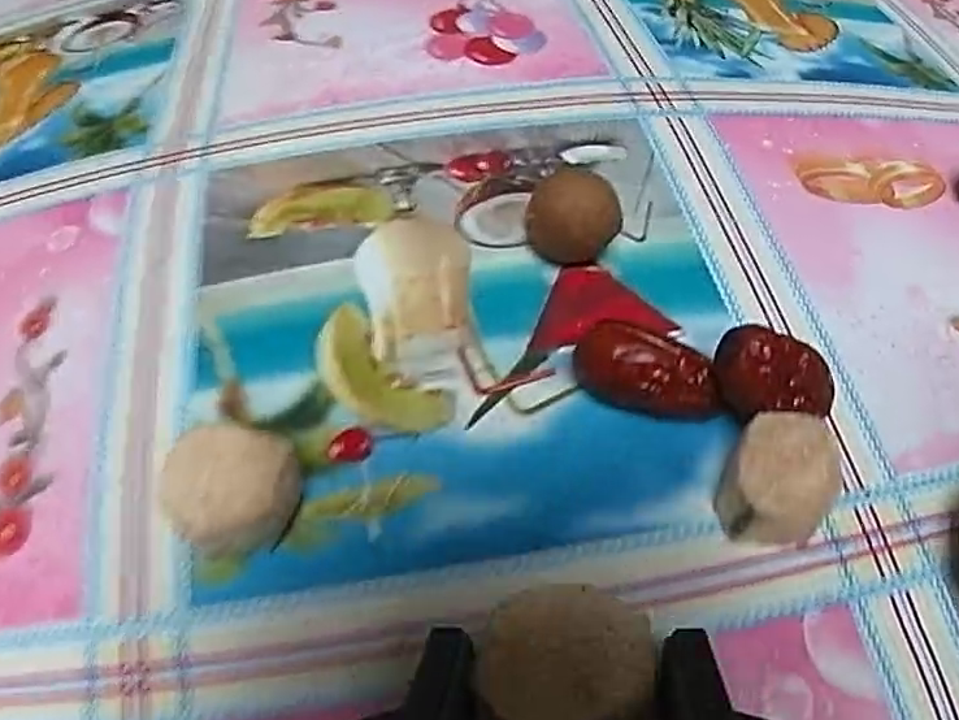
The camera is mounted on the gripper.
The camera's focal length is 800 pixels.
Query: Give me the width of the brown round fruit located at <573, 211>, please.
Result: 2.0 centimetres
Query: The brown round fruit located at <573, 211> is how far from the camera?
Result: 16.5 centimetres
